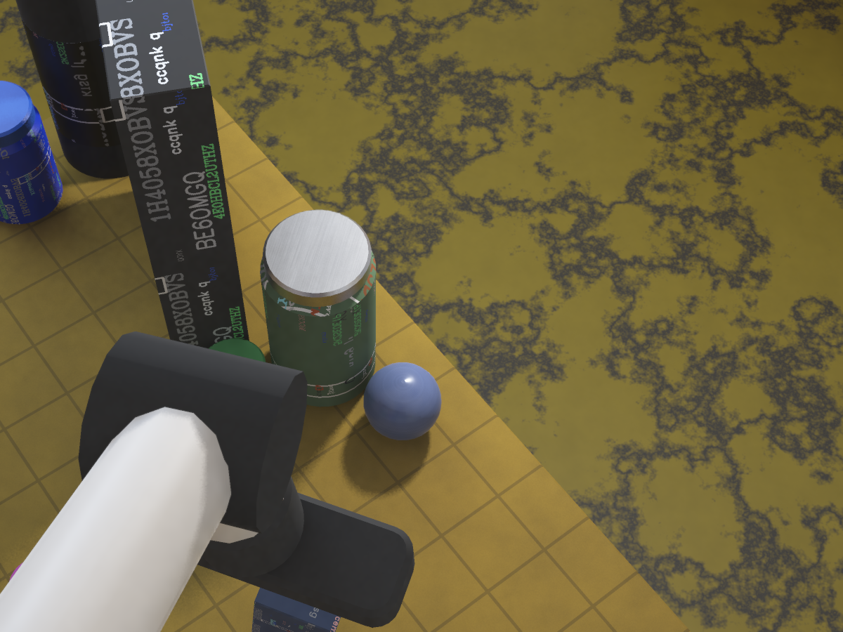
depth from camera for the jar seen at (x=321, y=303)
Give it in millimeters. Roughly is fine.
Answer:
822 mm
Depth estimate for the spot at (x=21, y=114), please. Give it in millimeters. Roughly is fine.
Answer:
943 mm
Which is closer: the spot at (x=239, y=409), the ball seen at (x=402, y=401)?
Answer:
The spot at (x=239, y=409)
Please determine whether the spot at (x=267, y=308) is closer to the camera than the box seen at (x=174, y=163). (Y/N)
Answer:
N
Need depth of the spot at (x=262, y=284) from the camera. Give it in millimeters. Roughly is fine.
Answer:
844 mm
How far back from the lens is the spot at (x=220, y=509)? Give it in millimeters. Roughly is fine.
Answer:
390 mm
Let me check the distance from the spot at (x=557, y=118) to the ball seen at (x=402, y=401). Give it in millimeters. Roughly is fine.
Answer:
1250 mm
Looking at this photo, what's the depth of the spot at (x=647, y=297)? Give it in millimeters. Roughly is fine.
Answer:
1864 mm
